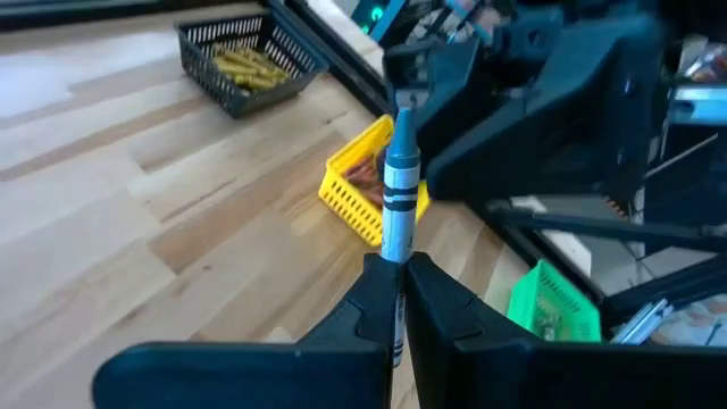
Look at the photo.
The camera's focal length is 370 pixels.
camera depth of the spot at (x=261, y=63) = 46.9 centimeters.
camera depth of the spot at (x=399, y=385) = 34.9 centimeters.
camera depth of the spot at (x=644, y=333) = 49.9 centimeters.
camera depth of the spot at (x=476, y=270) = 49.9 centimeters.
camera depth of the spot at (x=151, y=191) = 32.6 centimeters.
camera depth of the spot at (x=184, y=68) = 41.1 centimeters.
